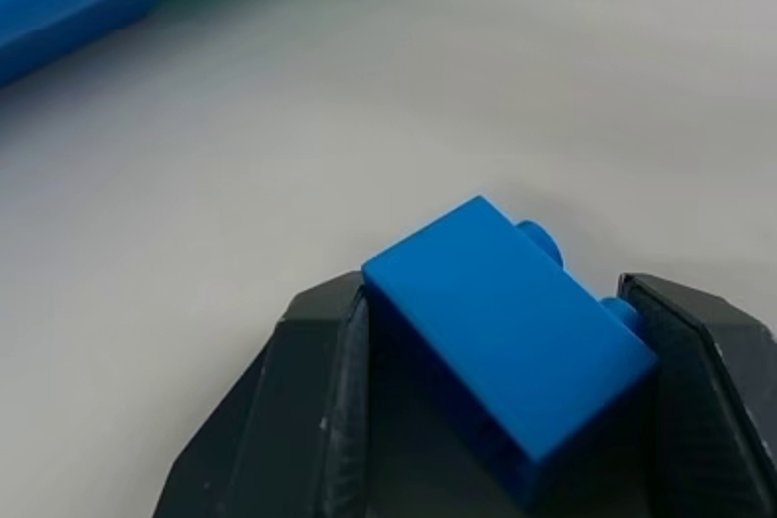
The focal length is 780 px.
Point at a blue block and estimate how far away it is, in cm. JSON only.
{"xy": [522, 358], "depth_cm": 8.7}
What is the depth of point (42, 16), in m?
0.12
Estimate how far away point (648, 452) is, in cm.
9.0
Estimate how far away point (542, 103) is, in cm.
13.0
